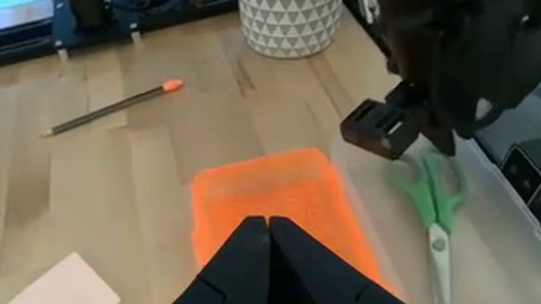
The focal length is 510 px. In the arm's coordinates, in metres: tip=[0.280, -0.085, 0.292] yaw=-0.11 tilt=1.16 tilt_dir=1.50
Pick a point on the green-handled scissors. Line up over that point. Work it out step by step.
Green-handled scissors: pixel (434, 215)
Where the gripper would land: below the picture
Offset right in the picture ≈ 0.151 m
Offset up in the picture ≈ 0.223 m
Picture right, in the arm's axes = (cos(yaw), sin(yaw)) = (cos(-0.11), sin(-0.11)) = (0.994, -0.110)
Picture up, in the arm's axes = (-sin(yaw), cos(yaw)) = (0.110, 0.994)
Move = offset right * picture right + offset up * picture up = 0.151 * (0.994, -0.110) + 0.223 * (0.110, 0.994) = (0.175, 0.205) m
Target = tip + move = (0.280, -0.085) + (0.175, 0.205) = (0.455, 0.120) m
Distance to move = sqrt(0.175^2 + 0.205^2) = 0.270 m
Already lined up (within 0.02 m)? 0.270 >= 0.02, so no
